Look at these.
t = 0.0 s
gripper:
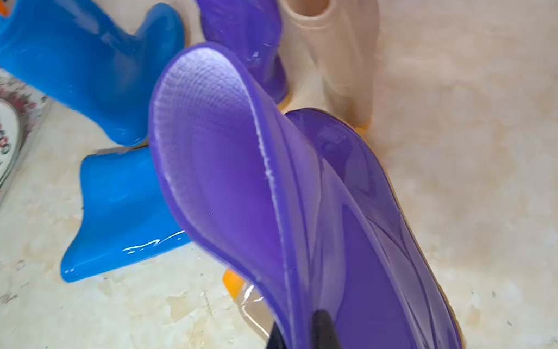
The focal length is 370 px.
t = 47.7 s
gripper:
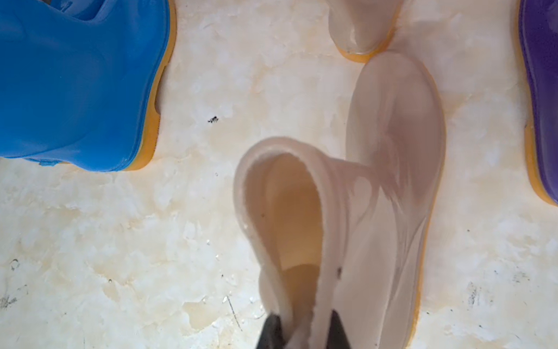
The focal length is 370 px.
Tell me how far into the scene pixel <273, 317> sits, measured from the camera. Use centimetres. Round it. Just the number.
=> 10
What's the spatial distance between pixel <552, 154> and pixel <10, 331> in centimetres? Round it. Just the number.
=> 60
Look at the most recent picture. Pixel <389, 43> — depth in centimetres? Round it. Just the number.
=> 37
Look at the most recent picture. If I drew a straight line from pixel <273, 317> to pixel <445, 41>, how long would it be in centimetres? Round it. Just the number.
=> 35
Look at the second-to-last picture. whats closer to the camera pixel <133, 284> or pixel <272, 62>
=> pixel <272, 62>
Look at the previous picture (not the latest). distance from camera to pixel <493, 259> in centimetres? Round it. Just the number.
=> 42
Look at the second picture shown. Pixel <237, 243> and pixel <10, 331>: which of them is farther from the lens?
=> pixel <10, 331>
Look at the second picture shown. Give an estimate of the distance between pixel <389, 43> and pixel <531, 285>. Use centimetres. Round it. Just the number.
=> 25
